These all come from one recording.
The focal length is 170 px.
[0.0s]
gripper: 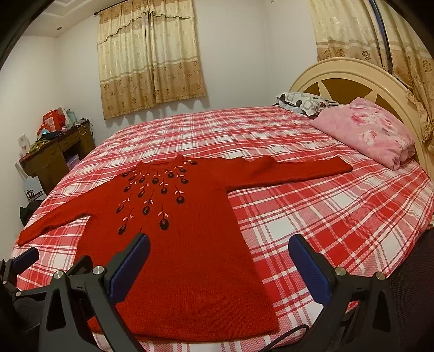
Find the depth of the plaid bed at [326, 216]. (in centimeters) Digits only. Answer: 27.2
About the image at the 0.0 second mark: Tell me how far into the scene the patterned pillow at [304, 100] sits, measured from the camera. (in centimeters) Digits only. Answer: 104.6
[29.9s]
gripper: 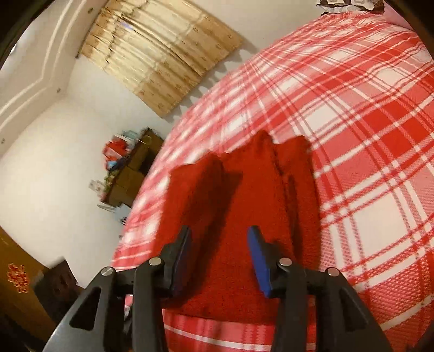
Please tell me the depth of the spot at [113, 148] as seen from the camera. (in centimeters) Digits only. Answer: 208.3
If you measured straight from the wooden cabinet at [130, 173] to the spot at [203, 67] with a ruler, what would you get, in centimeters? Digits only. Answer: 157.1
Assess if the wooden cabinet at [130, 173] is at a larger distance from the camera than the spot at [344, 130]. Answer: yes
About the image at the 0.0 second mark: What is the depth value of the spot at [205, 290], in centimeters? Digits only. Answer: 20.4
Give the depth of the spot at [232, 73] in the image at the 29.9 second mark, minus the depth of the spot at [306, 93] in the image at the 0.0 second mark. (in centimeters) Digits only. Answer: -14.3
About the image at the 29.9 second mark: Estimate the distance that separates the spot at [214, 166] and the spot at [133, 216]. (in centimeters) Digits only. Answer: 58.7
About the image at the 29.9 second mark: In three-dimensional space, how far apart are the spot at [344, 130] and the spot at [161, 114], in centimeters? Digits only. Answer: 241.9
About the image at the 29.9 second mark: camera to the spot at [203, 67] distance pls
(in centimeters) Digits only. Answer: 161.3
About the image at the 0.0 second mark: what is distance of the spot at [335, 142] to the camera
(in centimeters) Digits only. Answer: 61.7
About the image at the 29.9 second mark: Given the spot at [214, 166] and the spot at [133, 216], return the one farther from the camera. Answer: spot at [133, 216]
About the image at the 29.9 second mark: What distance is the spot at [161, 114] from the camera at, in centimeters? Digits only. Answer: 214.2
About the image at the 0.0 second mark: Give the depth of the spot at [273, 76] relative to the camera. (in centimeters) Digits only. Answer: 194.9
